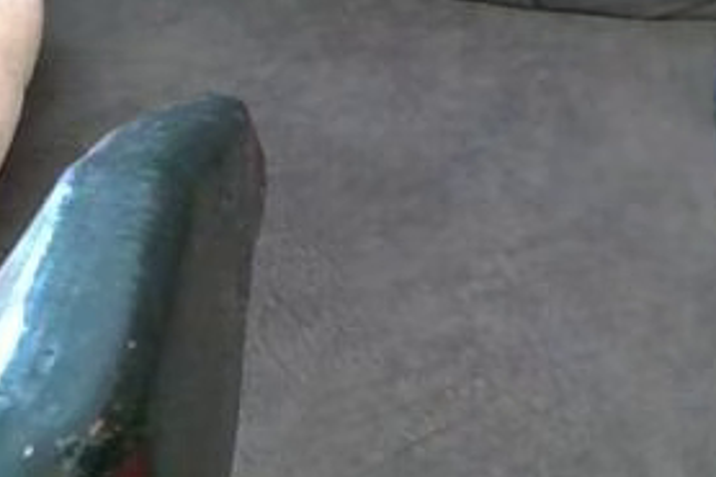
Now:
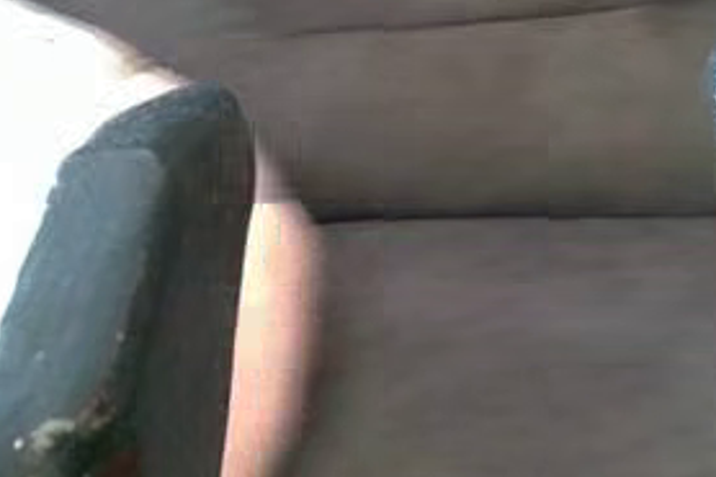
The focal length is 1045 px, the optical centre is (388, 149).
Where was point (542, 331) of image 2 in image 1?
[312, 127]
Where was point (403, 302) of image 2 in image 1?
[158, 68]
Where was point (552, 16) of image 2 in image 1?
out of view
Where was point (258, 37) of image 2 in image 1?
out of view
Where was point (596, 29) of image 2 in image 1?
out of view
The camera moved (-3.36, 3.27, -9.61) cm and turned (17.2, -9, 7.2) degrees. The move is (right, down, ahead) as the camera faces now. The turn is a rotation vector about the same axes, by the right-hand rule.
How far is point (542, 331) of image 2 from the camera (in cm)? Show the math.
In image 1: (312, 127)
Lens distortion: small
Without the rotation = (312, 127) rotated by (-17.2, 9, -7.2) degrees = (496, 448)
Disparity in y = 448 − 331 = 117 px
Pixels from centre = 448 − 149 = 299 px
Depth = (focal length × move down − pixels from centre × move ahead) / disparity = (1045 × 3.27 − 299 × (-9.61)) / 117 = (3417.15 − (-2873.39)) / 117 = 6290.54 / 117 = 53.8 cm
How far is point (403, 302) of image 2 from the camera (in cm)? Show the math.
In image 1: (158, 68)
Lens distortion: small
Without the rotation = (158, 68) rotated by (-17.2, 9, -7.2) degrees = (334, 404)
Disparity in y = 404 − 302 = 102 px
Pixels from centre = 404 − 149 = 255 px
Depth = (focal length × move down − pixels from centre × move ahead) / disparity = (1045 × 3.27 − 255 × (-9.61)) / 102 = (3417.15 − (-2450.55)) / 102 = 5867.7 / 102 = 57.5 cm
